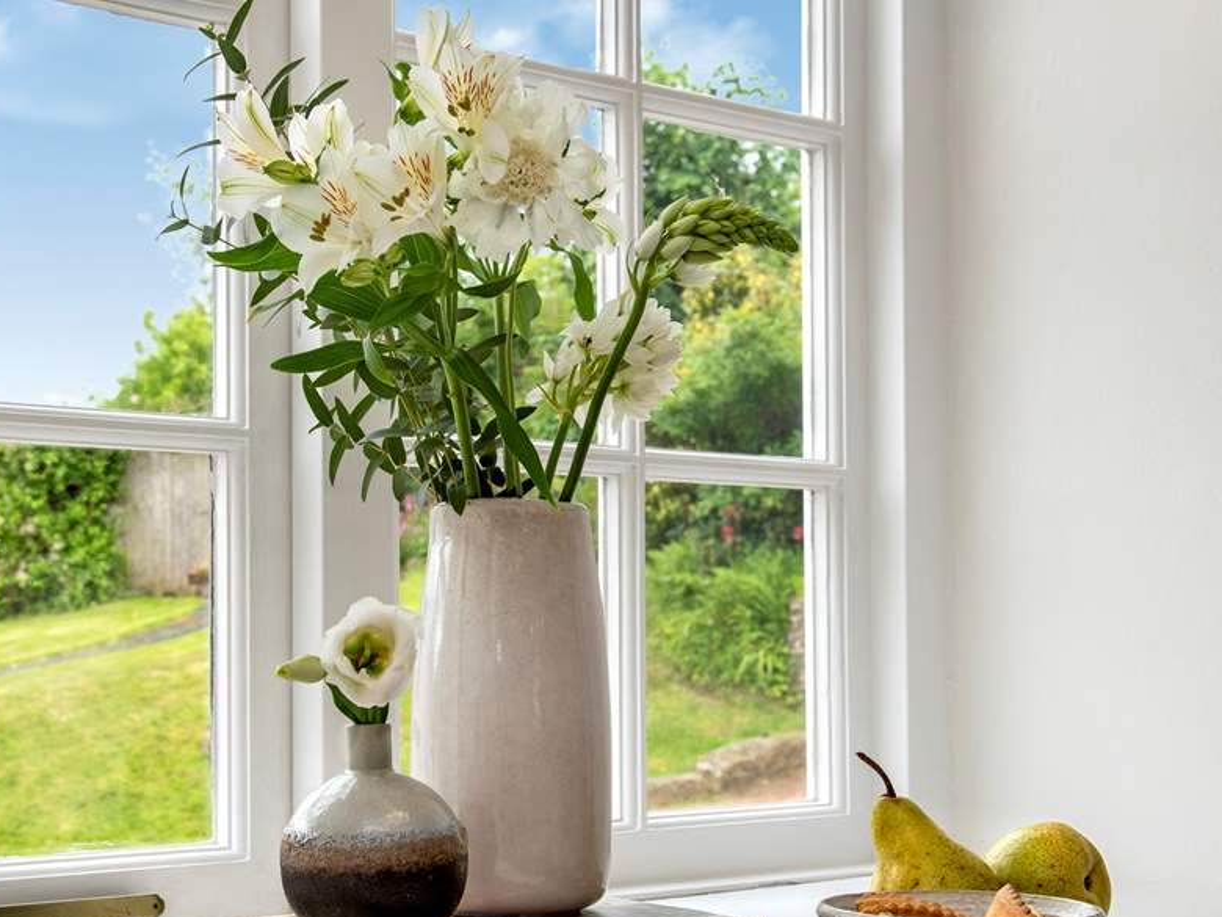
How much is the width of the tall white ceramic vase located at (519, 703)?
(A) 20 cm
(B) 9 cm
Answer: B
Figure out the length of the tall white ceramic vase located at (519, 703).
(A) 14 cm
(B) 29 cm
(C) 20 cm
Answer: C
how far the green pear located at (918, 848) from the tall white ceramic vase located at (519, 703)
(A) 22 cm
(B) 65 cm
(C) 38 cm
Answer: A
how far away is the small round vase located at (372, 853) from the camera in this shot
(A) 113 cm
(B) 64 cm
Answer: A
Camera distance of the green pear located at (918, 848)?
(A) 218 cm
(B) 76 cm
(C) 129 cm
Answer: C
